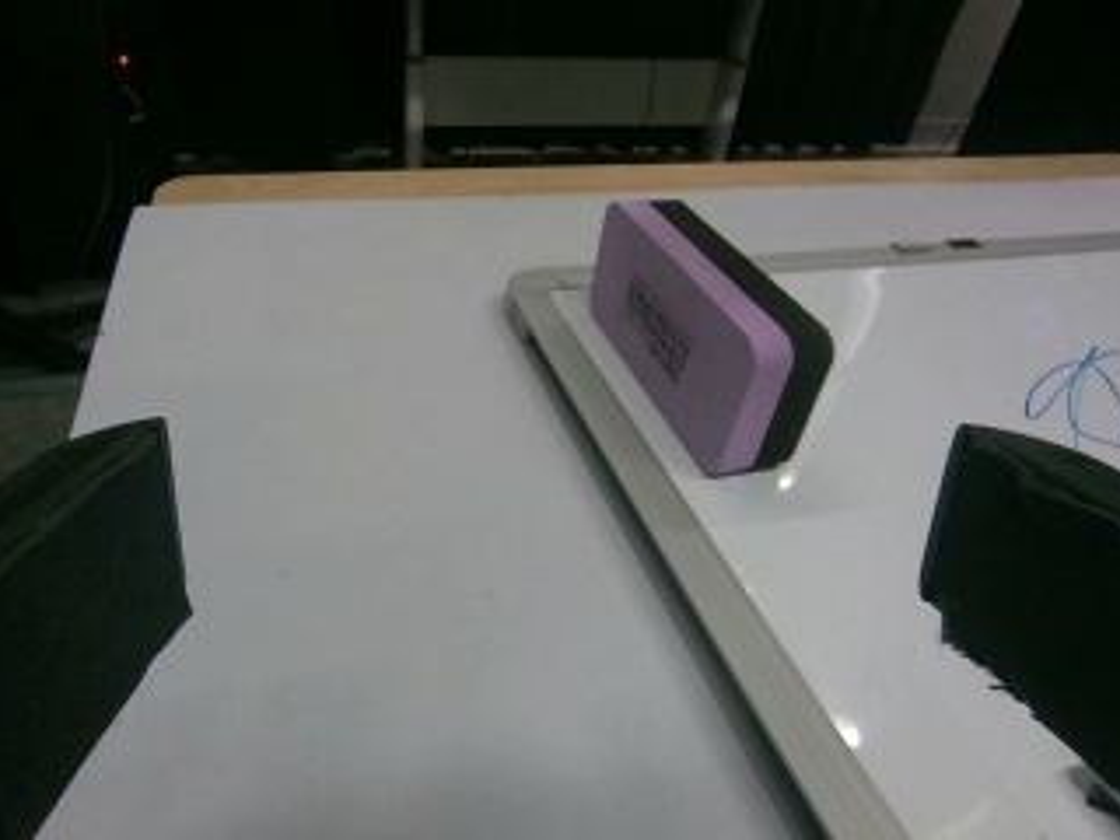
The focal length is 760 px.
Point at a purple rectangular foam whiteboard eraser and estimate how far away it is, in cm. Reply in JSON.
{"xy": [722, 348], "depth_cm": 22.6}
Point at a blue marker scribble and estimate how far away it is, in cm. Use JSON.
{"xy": [1079, 390], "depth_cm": 29.7}
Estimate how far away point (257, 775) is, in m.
0.169
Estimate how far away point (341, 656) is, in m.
0.194
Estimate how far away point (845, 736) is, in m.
0.176
